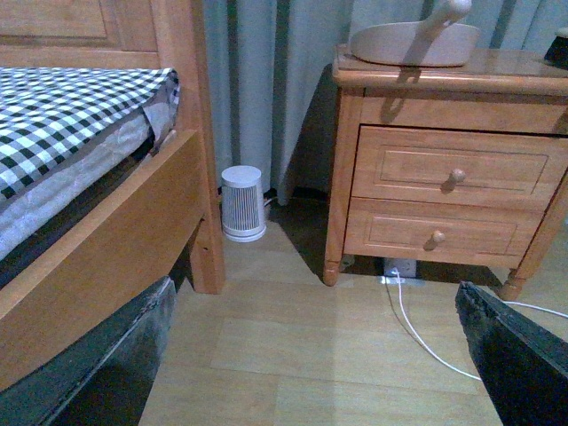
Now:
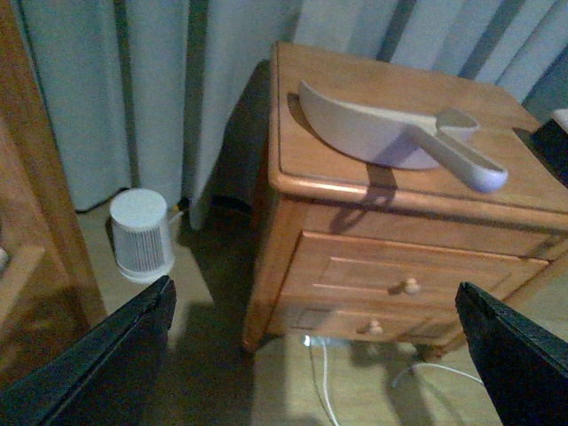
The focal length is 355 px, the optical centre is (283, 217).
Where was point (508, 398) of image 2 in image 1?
on the gripper
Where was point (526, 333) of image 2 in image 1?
on the gripper
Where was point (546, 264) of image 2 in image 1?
out of view
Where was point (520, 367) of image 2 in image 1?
on the gripper
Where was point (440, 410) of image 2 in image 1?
out of view
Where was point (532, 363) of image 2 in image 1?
on the gripper
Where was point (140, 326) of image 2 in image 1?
on the gripper
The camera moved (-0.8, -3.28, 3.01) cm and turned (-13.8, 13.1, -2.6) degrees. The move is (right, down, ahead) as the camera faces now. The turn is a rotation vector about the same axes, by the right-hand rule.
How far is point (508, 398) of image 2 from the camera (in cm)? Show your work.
Match in image 1: it moves with the camera, so can't triangulate
Depth ~ 8.1 cm
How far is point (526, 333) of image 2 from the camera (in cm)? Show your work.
Match in image 1: it moves with the camera, so can't triangulate
Depth ~ 7.5 cm
